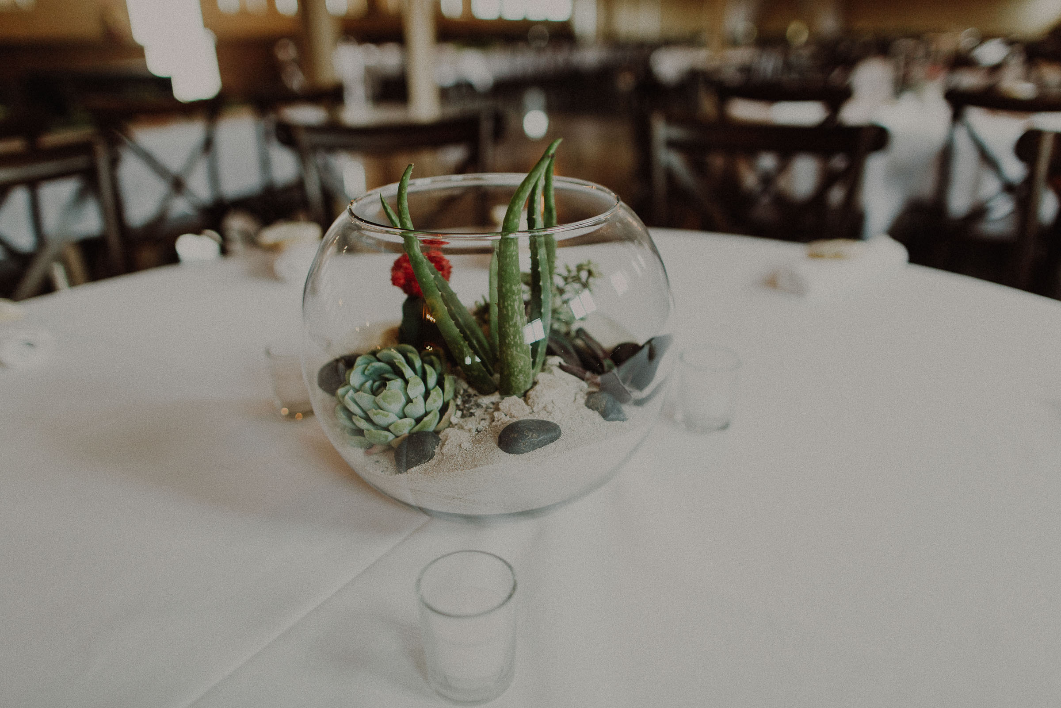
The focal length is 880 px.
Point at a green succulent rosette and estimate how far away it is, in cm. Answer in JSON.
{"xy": [394, 396], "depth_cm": 42.2}
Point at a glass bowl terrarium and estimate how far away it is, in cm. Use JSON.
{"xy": [487, 339], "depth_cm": 46.2}
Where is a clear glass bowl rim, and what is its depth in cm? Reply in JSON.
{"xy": [473, 180], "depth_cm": 57.9}
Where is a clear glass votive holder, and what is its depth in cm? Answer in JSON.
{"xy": [707, 389], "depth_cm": 57.1}
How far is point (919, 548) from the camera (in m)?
0.464
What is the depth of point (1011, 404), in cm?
59.3
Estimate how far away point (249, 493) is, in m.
0.516
